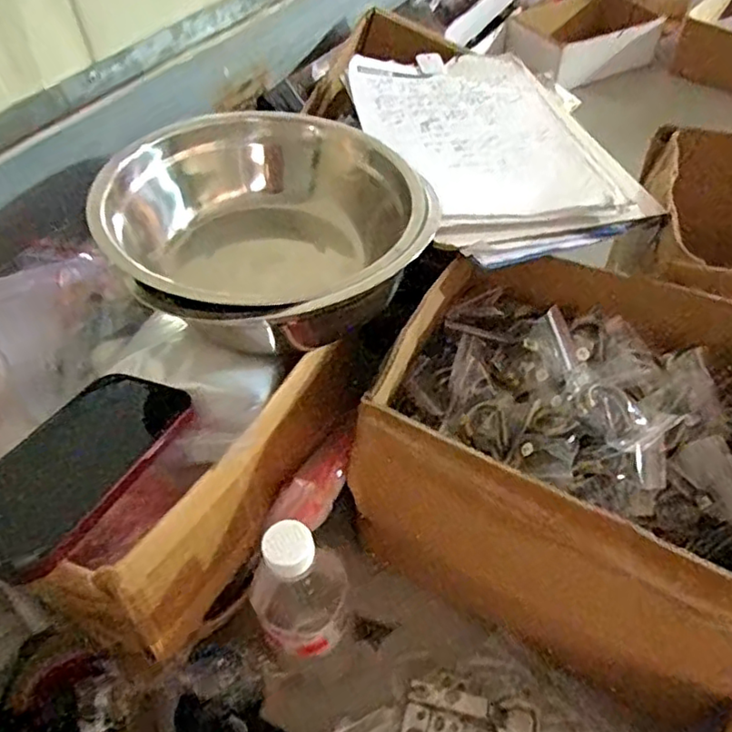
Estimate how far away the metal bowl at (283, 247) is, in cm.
50.3
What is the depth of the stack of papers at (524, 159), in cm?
64.5
